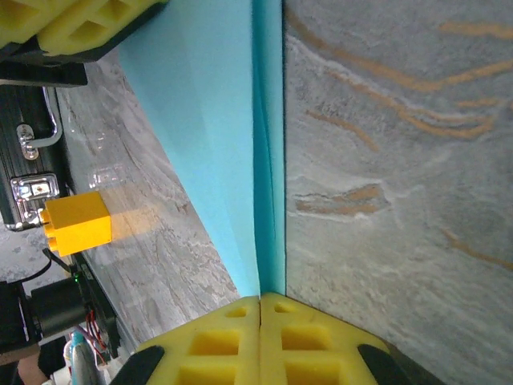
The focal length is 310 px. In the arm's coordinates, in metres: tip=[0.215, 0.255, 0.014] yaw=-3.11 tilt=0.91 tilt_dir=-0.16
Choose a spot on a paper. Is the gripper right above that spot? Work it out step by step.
Paper: at (216, 121)
Spot straight below the gripper: (271, 305)
Gap right in the picture ≈ -0.019 m
Gap up in the picture ≈ 0.055 m
Picture right, in the arm's axes = (cos(yaw), sin(yaw)) = (cos(-3.11), sin(-3.11)) = (-1.000, -0.032)
Picture up, in the arm's axes = (-sin(yaw), cos(yaw)) = (0.032, -1.000)
Move = gap right · picture right + gap up · picture up = -0.019 · (-1.000, -0.032) + 0.055 · (0.032, -1.000) = (0.021, -0.054) m
Target = tip + move = (0.215, 0.255) + (0.021, -0.054) = (0.236, 0.201) m
Length of the move = √(0.021² + (-0.054)²) = 0.058 m
Lined up (within 0.02 m)? 0.058 ≥ 0.02, so no
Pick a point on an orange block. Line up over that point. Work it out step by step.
Orange block: at (76, 220)
Spot straight below the gripper: (271, 305)
Gap right in the picture ≈ -0.192 m
Gap up in the picture ≈ -0.023 m, ignoring height (the point only appears above the landing spot because of the viewpoint)
Picture right, in the arm's axes = (cos(yaw), sin(yaw)) = (cos(-3.11), sin(-3.11)) = (-1.000, -0.032)
Picture up, in the arm's axes = (-sin(yaw), cos(yaw)) = (0.032, -1.000)
Move = gap right · picture right + gap up · picture up = -0.192 · (-1.000, -0.032) + (-0.023) · (0.032, -1.000) = (0.191, 0.029) m
Target = tip + move = (0.215, 0.255) + (0.191, 0.029) = (0.406, 0.284) m
Length of the move = √(0.191² + 0.029²) = 0.193 m
Lined up already (within 0.02 m)? 0.193 ≥ 0.02, so no
